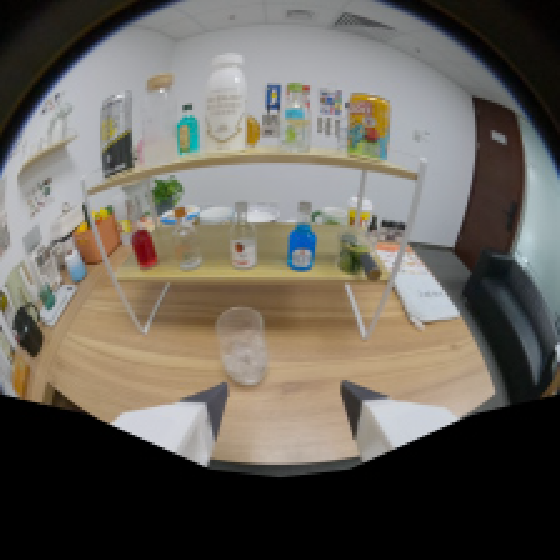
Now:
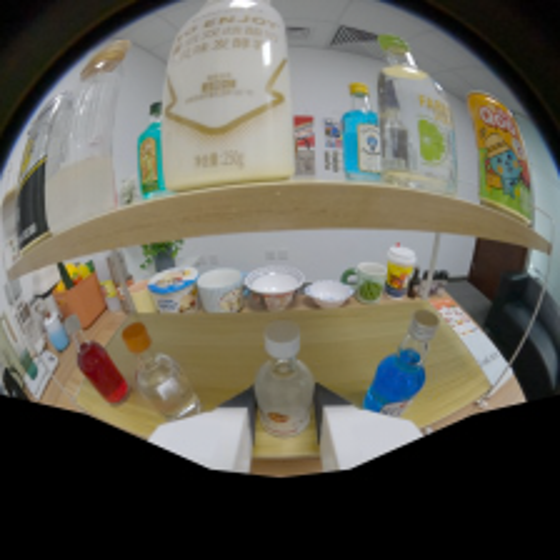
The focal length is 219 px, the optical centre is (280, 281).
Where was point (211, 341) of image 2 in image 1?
[210, 236]
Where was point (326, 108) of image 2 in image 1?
[323, 80]
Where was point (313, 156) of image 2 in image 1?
[309, 120]
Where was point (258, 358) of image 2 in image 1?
hidden
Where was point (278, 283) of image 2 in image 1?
[259, 217]
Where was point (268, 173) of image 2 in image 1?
[236, 151]
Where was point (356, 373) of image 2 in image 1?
hidden
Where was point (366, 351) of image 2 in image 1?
hidden
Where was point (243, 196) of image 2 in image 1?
[228, 157]
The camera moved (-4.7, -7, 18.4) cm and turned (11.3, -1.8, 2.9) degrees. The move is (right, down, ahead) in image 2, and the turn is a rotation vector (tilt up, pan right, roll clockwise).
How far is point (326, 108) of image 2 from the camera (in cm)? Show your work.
Match in image 1: (323, 80)
Lens distortion: too large to triangulate
Estimated depth ≈ 138.0 cm
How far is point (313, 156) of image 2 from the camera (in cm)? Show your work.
Match in image 1: (309, 120)
Lens distortion: too large to triangulate
Estimated depth ≈ 159.1 cm
